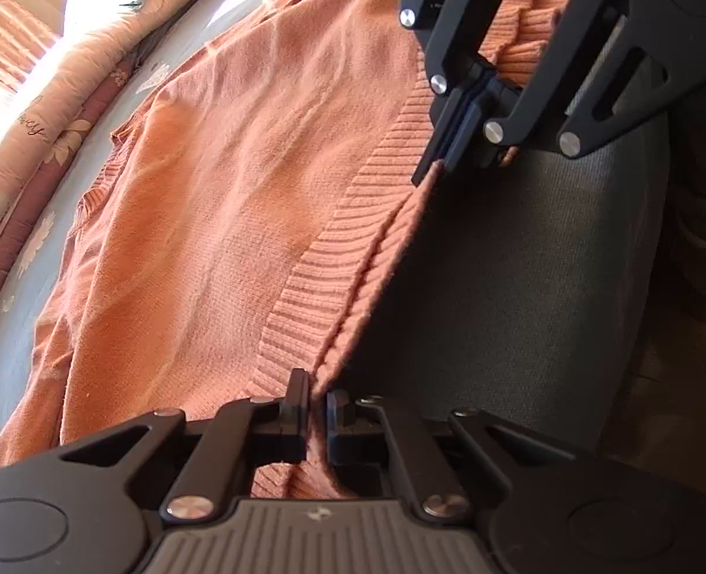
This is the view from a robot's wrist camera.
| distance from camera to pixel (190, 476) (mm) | 68 |
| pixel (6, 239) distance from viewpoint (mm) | 760 |
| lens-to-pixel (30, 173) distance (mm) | 769 |
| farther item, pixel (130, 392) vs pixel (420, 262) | pixel (130, 392) |
